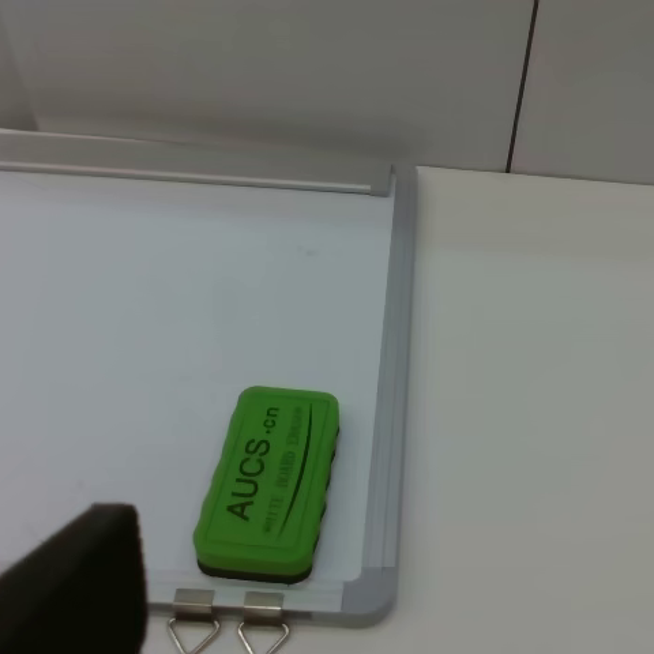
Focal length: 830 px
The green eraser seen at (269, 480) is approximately 6cm in width.
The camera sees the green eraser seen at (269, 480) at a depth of 42cm.
